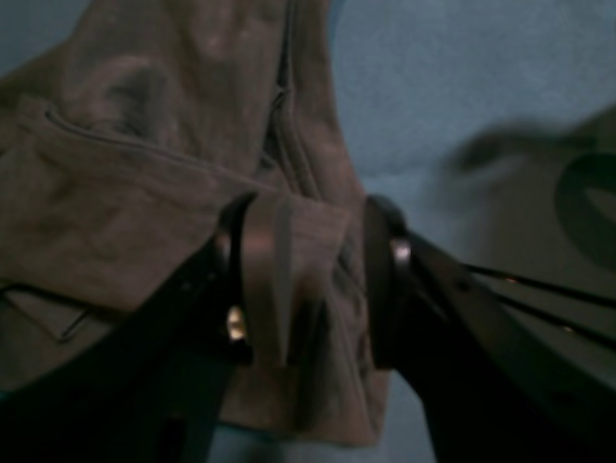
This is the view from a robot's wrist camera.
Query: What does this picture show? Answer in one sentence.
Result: A robot's or hand-held gripper's dark, blurry fingers are over a crumpled brown piece of fabric with stitched seams, lying on a blue-grey surface.
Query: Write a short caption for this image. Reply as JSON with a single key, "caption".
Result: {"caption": "Dark gripper fingers over rumpled brown fabric on a blue-grey surface"}
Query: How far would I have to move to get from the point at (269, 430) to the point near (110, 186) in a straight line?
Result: About 13.0 cm
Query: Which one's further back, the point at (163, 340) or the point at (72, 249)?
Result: The point at (72, 249)
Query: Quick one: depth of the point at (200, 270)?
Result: About 8.6 cm
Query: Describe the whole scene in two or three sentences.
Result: A brown fabric item with visible seams lies folded and rumpled across the left and middle of a blue-grey surface. Two dark gripper fingers, out of focus, reach up from the bottom of the view in front of it. On the right there is a dark rounded shape or shadow, with a pair of thin dark lines running towards the edge.
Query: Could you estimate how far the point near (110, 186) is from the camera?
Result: About 15.9 cm
